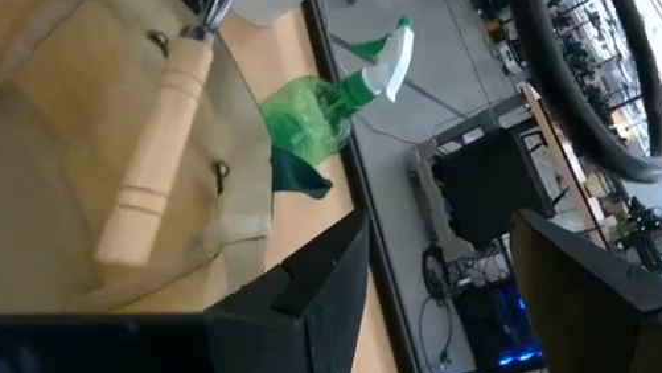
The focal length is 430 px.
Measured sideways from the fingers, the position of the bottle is 0.095 meters left.
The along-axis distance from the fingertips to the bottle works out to 0.308 meters.
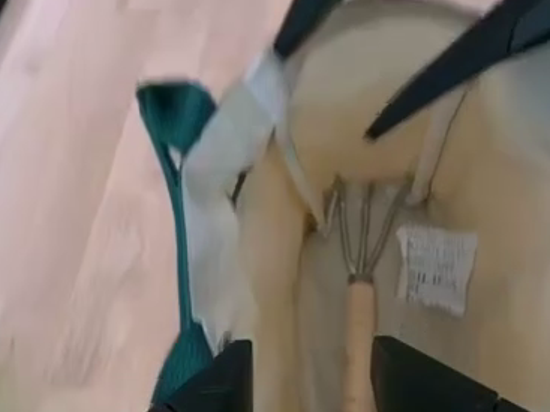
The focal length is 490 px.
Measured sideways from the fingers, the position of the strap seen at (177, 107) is 0.041 meters left.
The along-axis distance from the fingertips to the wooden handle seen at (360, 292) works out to 0.164 meters.
